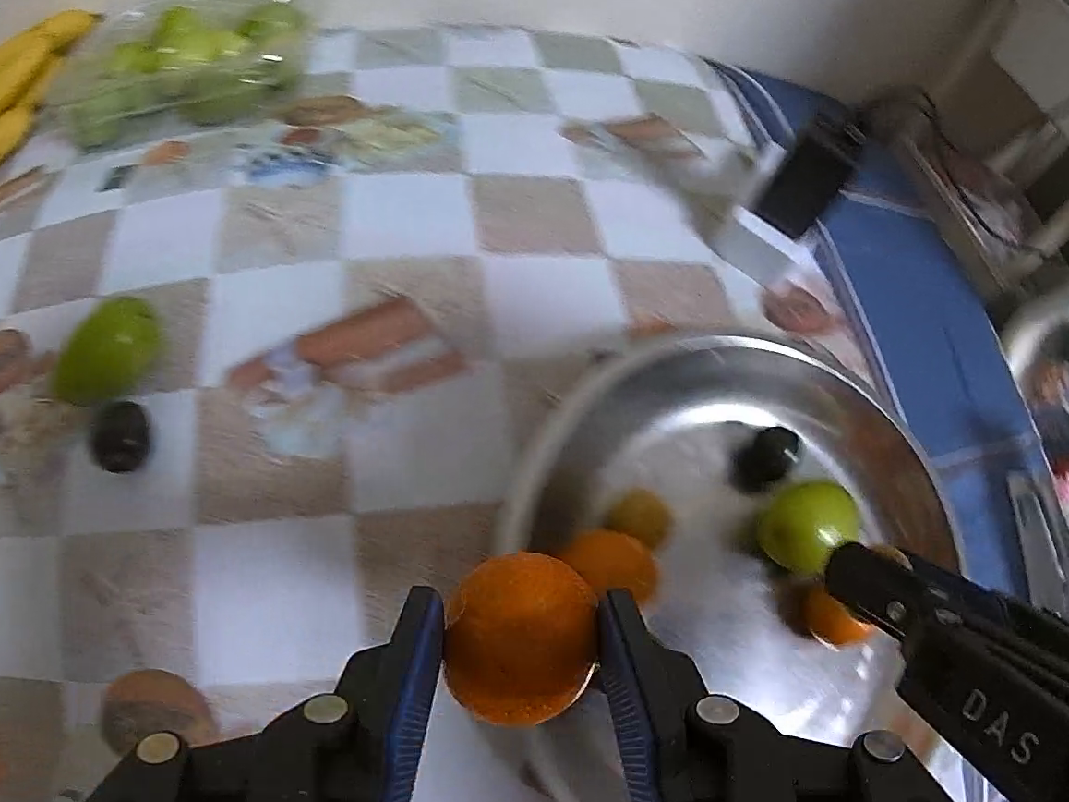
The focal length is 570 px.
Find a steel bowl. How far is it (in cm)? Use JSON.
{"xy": [665, 417], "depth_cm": 23.8}
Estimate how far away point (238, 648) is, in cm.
18.2
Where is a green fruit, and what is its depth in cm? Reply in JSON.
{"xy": [813, 517], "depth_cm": 20.3}
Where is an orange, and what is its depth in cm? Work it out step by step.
Position in the image: (607, 559)
Endpoints: (584, 533), (650, 599)
Size in the image = sqrt((650 - 584)^2 + (599 - 533)^2) = 93 px
Actual size: about 3.2 cm
Distance from the camera = focal length * actual size / size in the image = 570 * 3.2 / 93 = 19.6 cm
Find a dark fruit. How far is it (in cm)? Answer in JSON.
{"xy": [121, 430], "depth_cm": 18.2}
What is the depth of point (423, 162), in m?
0.282
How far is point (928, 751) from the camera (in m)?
0.177
